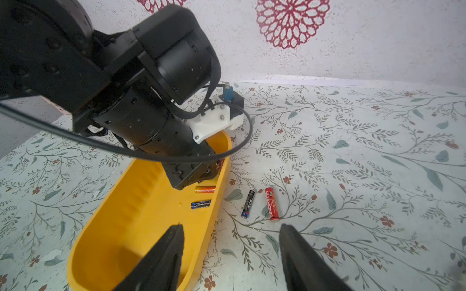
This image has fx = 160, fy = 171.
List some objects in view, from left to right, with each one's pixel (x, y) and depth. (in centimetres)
yellow plastic bin: [143, 204], 29.0 cm
black battery: [206, 203], 27.1 cm
black battery: [247, 206], 25.9 cm
red battery: [272, 206], 24.8 cm

